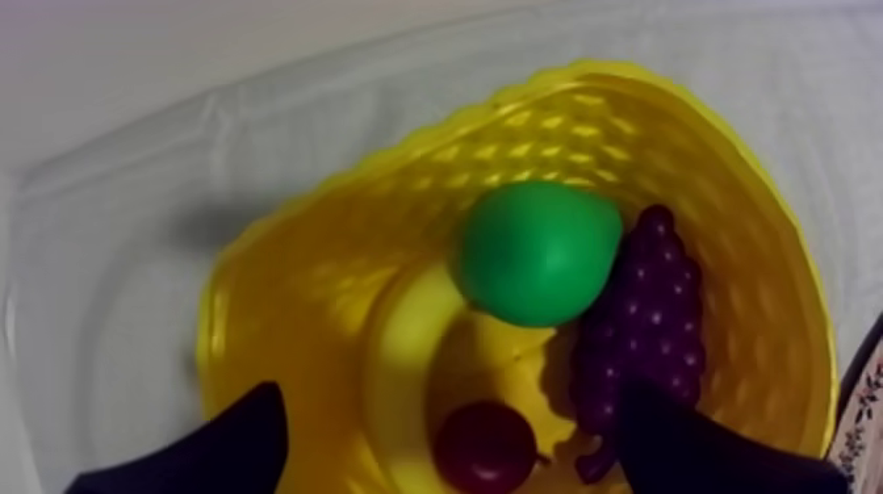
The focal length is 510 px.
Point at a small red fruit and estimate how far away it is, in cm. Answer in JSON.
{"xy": [486, 447], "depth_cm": 22.6}
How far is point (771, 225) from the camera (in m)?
0.167
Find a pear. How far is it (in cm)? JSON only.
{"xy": [538, 252], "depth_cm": 20.6}
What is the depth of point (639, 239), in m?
0.229
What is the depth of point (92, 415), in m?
0.296
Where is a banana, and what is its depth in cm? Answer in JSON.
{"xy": [400, 355], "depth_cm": 24.2}
